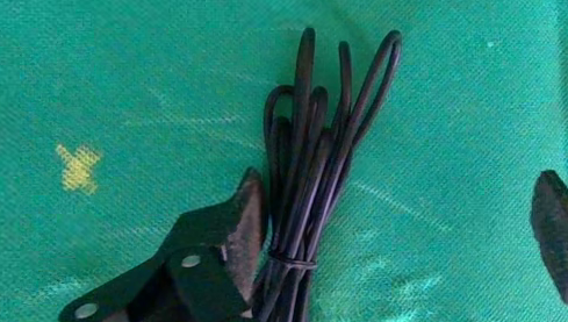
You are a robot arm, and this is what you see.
For this image, determine the depth of point (24, 224). I need it in centimetres. Just the number.
16.3

closest to cam between point (199, 221) and point (300, 144)?
point (199, 221)

What's the as-the-crow-flies distance from point (114, 131) to point (24, 224) (centimetres)? Just the number.
3.7

Quick one: how much further out is point (94, 26) than point (244, 251) (centimetres)? Just the number.
3.3

Report the depth value at point (114, 131). I need it in centimetres. Just the number.
16.3

How far do you reckon point (300, 144) is from point (199, 221) (centimetres)? Just the number.
4.4

depth from camera for point (310, 244)
I need it in centimetres. Just the number.
15.8

